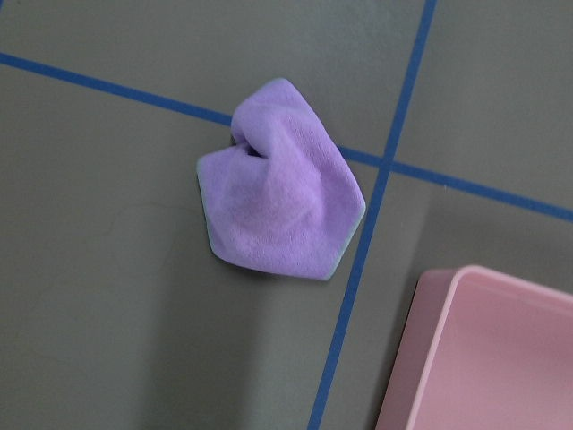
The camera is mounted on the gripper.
**Please verify whether the lens is less than 20 in from the surface at (x=205, y=134).**
yes

**Tell me the distance from the viewpoint to the surface at (x=10, y=193). Report lengths in inches. Tell me briefly.**
Close to 15.3 in.

**Camera-to-surface at (x=152, y=86) range? Report lengths in inches. Tell me briefly.**
15.3 in.

**The surface at (x=198, y=47) closer than 9.5 in to the lens?**
no

**Distance between the surface at (x=10, y=193) and the surface at (x=92, y=232) please
Report lengths in inches. Tell me briefly.**
Approximately 3.4 in.

